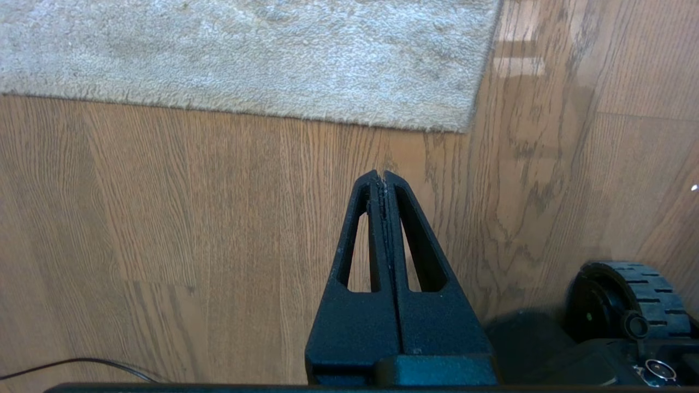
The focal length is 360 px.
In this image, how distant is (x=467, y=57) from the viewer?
0.395 metres

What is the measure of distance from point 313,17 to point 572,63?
301 mm

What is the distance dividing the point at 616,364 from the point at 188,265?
54.7 cm

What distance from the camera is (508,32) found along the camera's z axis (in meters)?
0.395

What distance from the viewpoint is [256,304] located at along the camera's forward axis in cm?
57.1

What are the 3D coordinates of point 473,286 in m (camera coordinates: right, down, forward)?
(0.188, 0.127, 0.540)

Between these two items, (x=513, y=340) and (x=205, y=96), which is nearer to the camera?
(x=205, y=96)

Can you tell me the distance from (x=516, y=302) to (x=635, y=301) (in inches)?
6.47

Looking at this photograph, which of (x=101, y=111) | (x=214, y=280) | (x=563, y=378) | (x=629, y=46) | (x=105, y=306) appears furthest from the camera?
(x=105, y=306)

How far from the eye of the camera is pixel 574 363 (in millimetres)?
345

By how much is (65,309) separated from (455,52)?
0.750m

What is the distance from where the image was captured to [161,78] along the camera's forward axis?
421mm

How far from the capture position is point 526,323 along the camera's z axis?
51.4cm

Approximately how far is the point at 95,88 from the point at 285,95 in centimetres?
23.9

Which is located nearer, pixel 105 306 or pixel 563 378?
pixel 563 378

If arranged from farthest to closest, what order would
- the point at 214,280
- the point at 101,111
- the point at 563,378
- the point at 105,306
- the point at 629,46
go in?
the point at 105,306 > the point at 214,280 > the point at 101,111 > the point at 629,46 > the point at 563,378

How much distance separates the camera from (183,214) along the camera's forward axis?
0.507 m

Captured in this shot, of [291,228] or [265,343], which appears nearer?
[291,228]

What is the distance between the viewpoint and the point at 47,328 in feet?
2.110

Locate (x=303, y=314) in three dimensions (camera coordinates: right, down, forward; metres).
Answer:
(-0.077, 0.181, 0.575)

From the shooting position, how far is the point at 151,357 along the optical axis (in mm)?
648

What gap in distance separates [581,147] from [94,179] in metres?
0.660

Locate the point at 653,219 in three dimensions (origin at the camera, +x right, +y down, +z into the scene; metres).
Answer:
(0.415, 0.022, 0.480)
